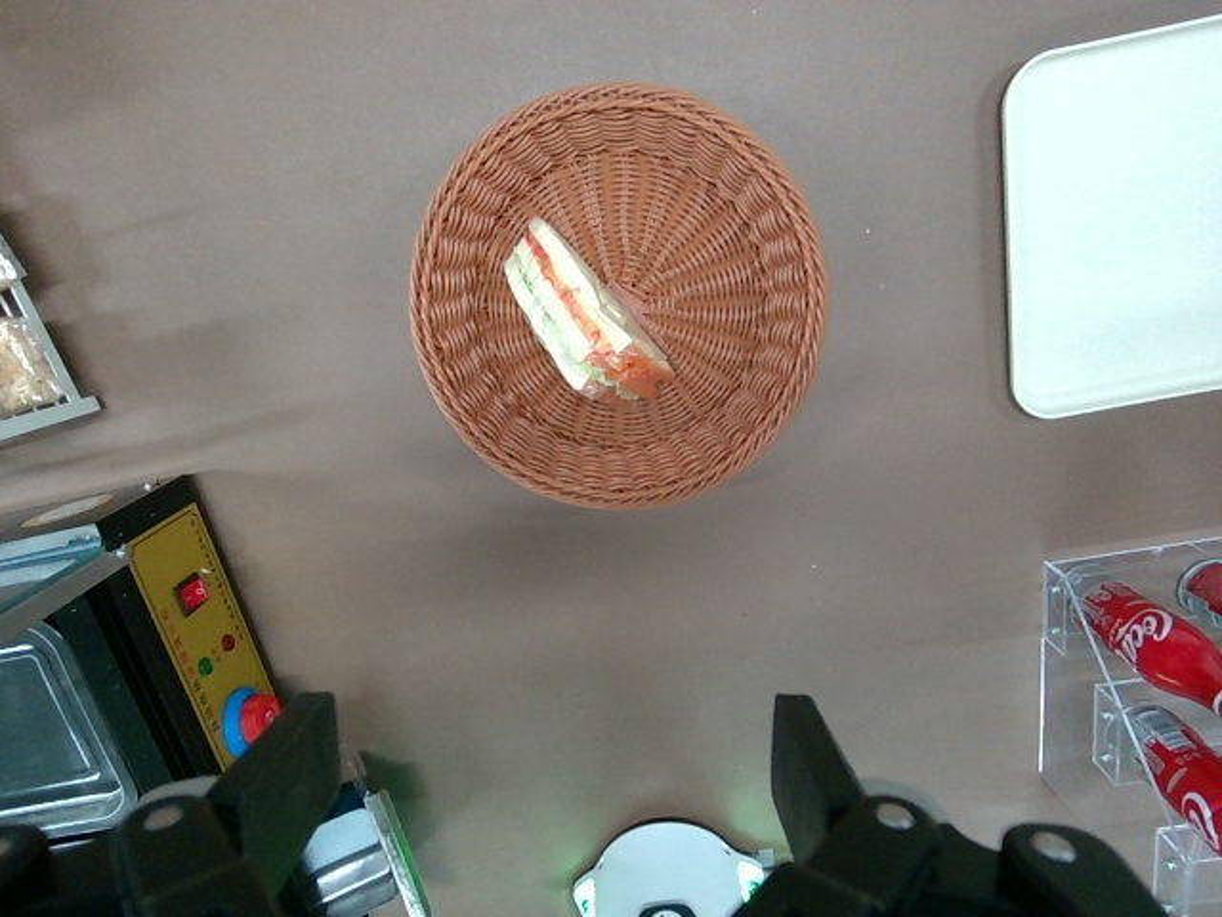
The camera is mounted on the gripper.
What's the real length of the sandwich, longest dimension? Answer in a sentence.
The longest side of the sandwich is approximately 143 millimeters.
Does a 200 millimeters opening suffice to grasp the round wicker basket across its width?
no
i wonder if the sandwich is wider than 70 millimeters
no
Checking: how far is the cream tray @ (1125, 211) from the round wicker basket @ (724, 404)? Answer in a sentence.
The estimated distance from the round wicker basket to the cream tray is 325 millimeters.
